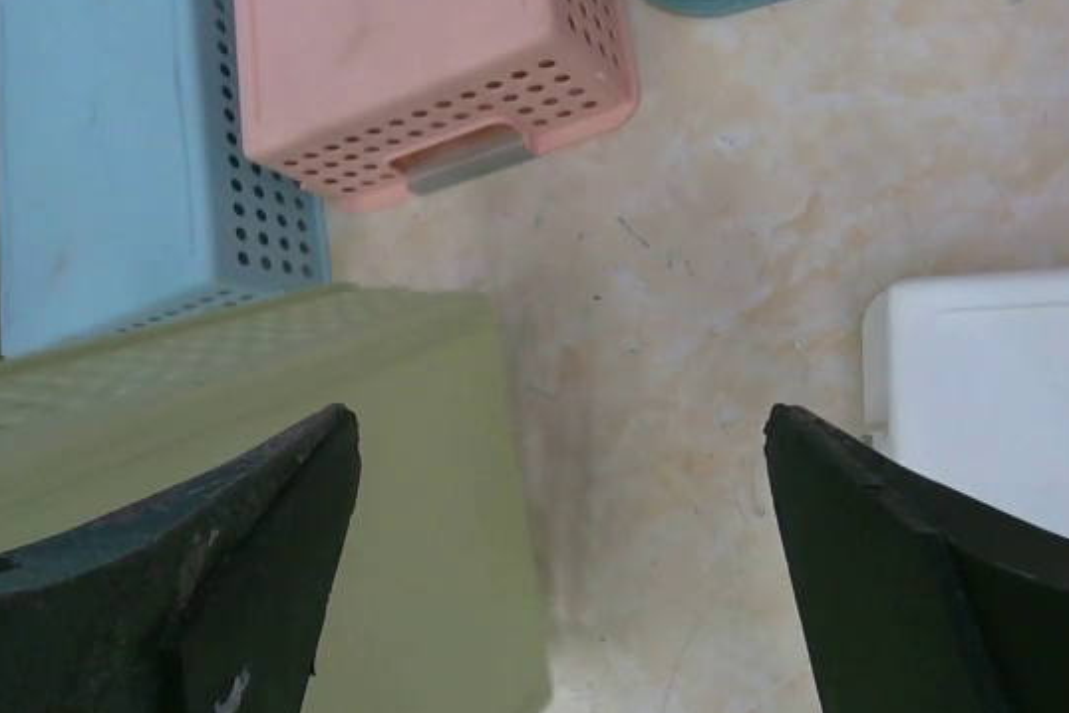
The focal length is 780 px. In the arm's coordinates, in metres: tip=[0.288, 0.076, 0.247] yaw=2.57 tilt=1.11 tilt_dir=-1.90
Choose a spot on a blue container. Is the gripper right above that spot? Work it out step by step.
Blue container: pixel (138, 217)
Spot straight below the gripper: (795, 442)
Gap right in the picture: about -0.347 m
Gap up in the picture: about 0.127 m
Picture right, in the arm's axes = (cos(yaw), sin(yaw)) = (cos(2.57), sin(2.57)) = (-0.841, 0.541)
Picture up, in the arm's axes = (-sin(yaw), cos(yaw)) = (-0.541, -0.841)
Move = gap right * picture right + gap up * picture up = -0.347 * (-0.841, 0.541) + 0.127 * (-0.541, -0.841) = (0.223, -0.295) m
Target = tip + move = (0.288, 0.076) + (0.223, -0.295) = (0.511, -0.219) m
Distance to move = sqrt(0.223^2 + (-0.295)^2) = 0.370 m
Lined up (within 0.02 m)? 0.370 >= 0.02, so no
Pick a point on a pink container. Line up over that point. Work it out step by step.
Pink container: pixel (434, 8)
Spot straight below the gripper: (795, 442)
Gap right in the picture: about -0.143 m
Gap up in the picture: about 0.203 m
Picture right, in the arm's axes = (cos(yaw), sin(yaw)) = (cos(2.57), sin(2.57)) = (-0.841, 0.541)
Picture up, in the arm's axes = (-sin(yaw), cos(yaw)) = (-0.541, -0.841)
Move = gap right * picture right + gap up * picture up = -0.143 * (-0.841, 0.541) + 0.203 * (-0.541, -0.841) = (0.010, -0.248) m
Target = tip + move = (0.288, 0.076) + (0.010, -0.248) = (0.298, -0.172) m
Distance to move = sqrt(0.010^2 + (-0.248)^2) = 0.248 m
Lined up already (within 0.02 m)? 0.248 >= 0.02, so no
